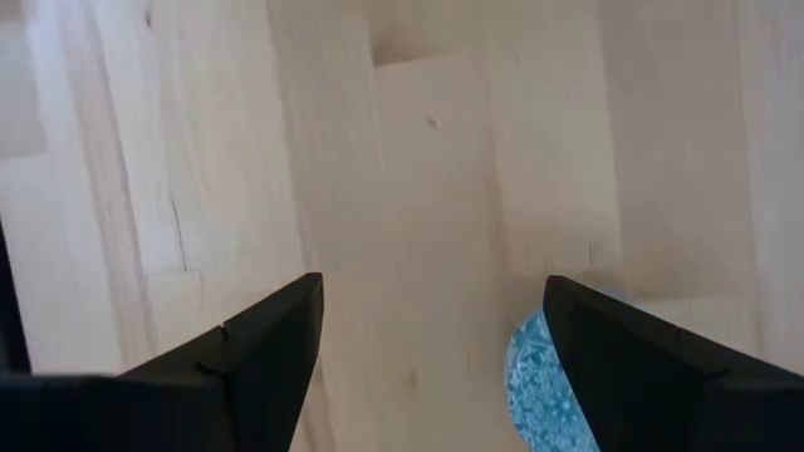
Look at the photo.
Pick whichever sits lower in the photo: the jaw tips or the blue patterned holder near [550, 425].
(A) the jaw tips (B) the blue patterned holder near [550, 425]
B

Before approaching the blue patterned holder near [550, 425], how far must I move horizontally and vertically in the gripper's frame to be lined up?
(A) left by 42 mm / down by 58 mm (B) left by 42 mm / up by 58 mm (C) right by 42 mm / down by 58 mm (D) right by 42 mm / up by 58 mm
C

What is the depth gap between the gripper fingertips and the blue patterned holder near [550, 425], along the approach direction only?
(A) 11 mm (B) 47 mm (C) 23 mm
A

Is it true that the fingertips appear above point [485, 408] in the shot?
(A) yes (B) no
A

